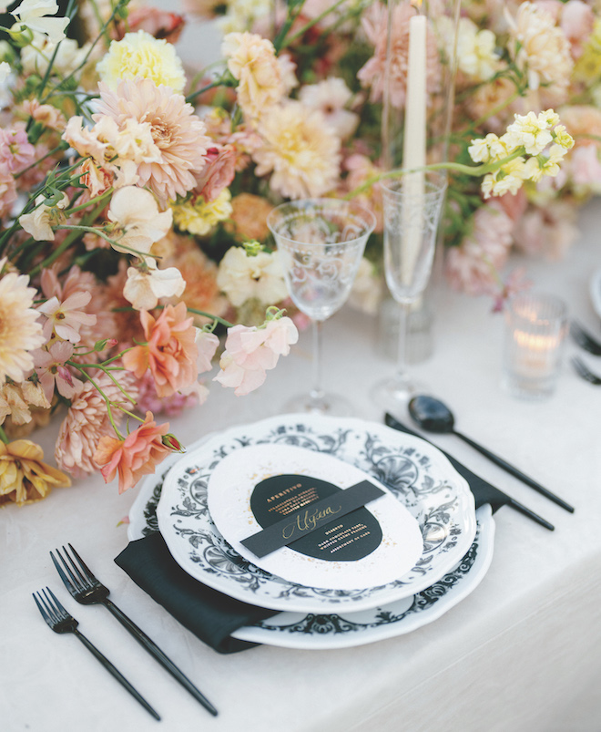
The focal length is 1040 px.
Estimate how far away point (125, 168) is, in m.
0.742
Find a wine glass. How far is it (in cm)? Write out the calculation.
Pixel: (409, 262)
Edge pixels: (392, 410), (418, 173)
Apparent size = sqrt((418 - 392)**2 + (410 - 173)**2) = 238 px
Physical size ~ 21.9 cm
Depth = focal length * physical size / apparent size = 1040 * 21.9 / 238 = 95.7 cm
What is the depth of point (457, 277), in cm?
116.8
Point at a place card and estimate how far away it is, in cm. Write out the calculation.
Pixel: (299, 489)
Edge pixels: (211, 475), (415, 562)
Apparent size = sqrt((415 - 211)**2 + (562 - 475)**2) = 222 px
Physical size ~ 17.1 cm
Depth = focal length * physical size / apparent size = 1040 * 17.1 / 222 = 80.1 cm
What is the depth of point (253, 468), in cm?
85.1
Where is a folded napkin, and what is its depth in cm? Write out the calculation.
Pixel: (224, 608)
Edge pixels: (158, 601), (501, 491)
Apparent size = sqrt((501 - 158)**2 + (601 - 491)**2) = 360 px
Physical size ~ 25.6 cm
Depth = focal length * physical size / apparent size = 1040 * 25.6 / 360 = 74.0 cm
